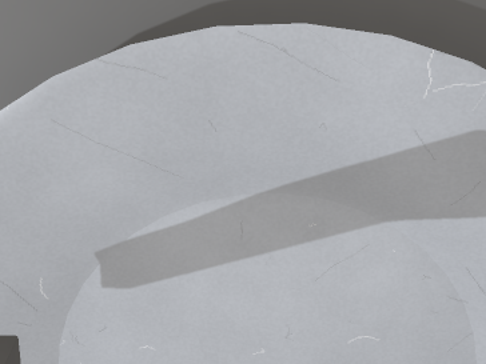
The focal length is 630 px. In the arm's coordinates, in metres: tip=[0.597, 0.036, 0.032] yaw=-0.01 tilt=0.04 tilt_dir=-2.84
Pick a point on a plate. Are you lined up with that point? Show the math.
Plate: pixel (270, 262)
Spot straight below the gripper: (293, 296)
Gap right in the picture ≈ -0.005 m
Gap up in the picture ≈ 0.009 m
Picture right, in the arm's axes = (cos(yaw), sin(yaw)) = (cos(-0.01), sin(-0.01)) = (1.000, -0.010)
Picture up, in the arm's axes = (-sin(yaw), cos(yaw)) = (0.010, 1.000)
Move = gap right × picture right + gap up × picture up = -0.005 × (1.000, -0.010) + 0.009 × (0.010, 1.000) = (-0.005, 0.009) m
Goal = tip + move = (0.597, 0.036) + (-0.005, 0.009) = (0.592, 0.045) m
Length of the move = √((-0.005)² + 0.009²) = 0.010 m
Lined up (within 0.02 m)? 0.010 < 0.02, so yes
